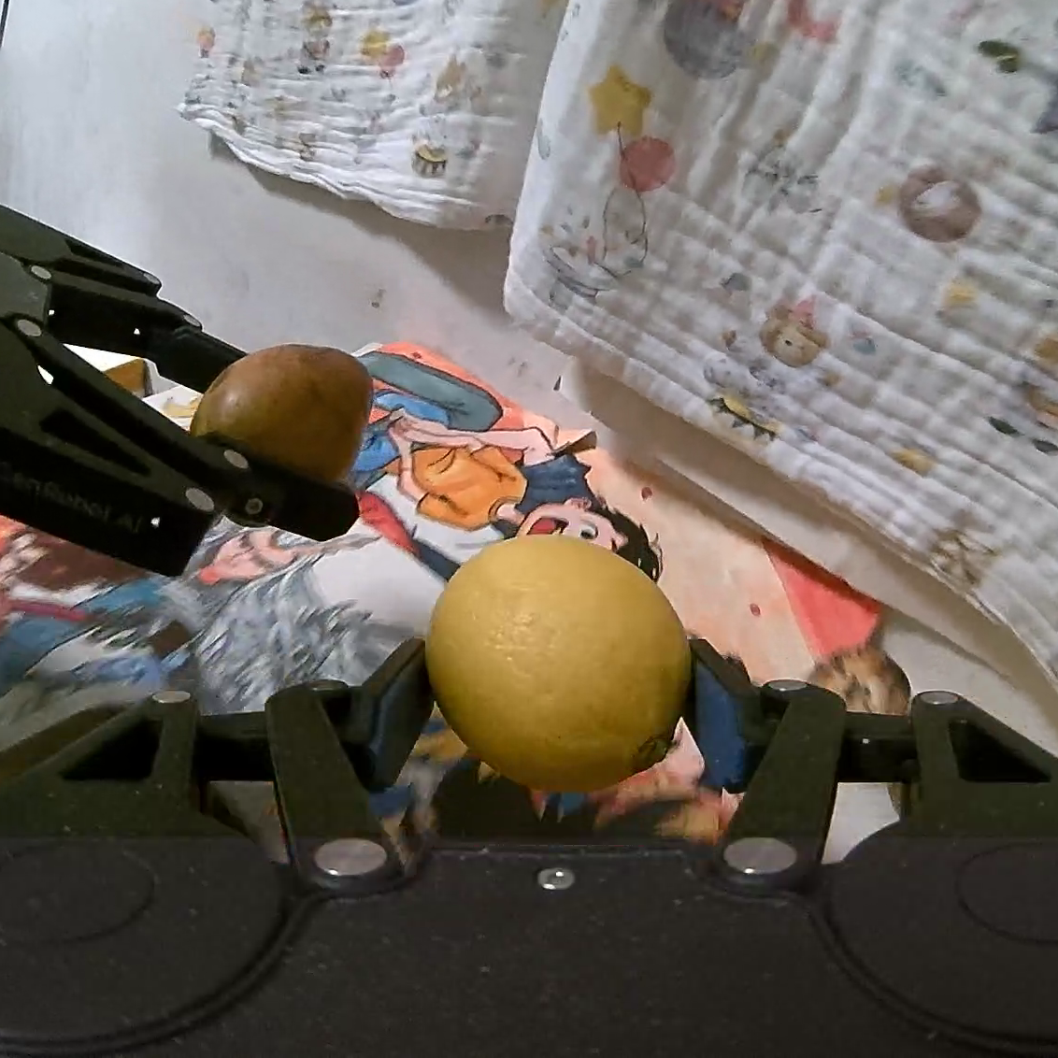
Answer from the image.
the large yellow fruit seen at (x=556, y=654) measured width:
5 centimetres
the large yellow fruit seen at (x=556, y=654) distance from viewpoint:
12 centimetres
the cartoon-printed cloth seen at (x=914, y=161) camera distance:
24 centimetres
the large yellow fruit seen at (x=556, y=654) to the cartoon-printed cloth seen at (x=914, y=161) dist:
26 centimetres
